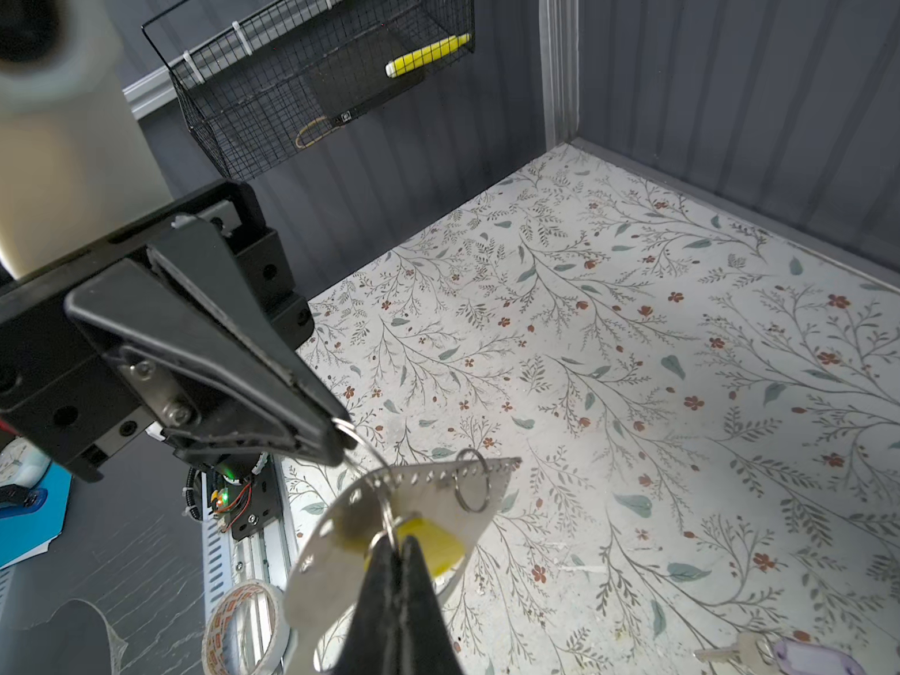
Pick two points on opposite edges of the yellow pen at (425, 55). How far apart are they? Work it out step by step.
True size ≈ 12.1 cm
Edge pixels: (386, 72), (470, 37)
Apparent size = sqrt((470 - 386)^2 + (72 - 37)^2) = 91 px
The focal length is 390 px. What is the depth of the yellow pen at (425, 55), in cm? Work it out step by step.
Distance from the camera = focal length * true size / apparent size = 390 * 12.1 / 91 = 51.9 cm
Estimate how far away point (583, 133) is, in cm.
78.2
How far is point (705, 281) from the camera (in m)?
0.49
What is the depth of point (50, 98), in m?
0.09
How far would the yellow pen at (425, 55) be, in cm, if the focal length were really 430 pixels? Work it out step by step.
Distance from the camera = focal length * true size / apparent size = 430 * 12.1 / 91 = 57.2 cm
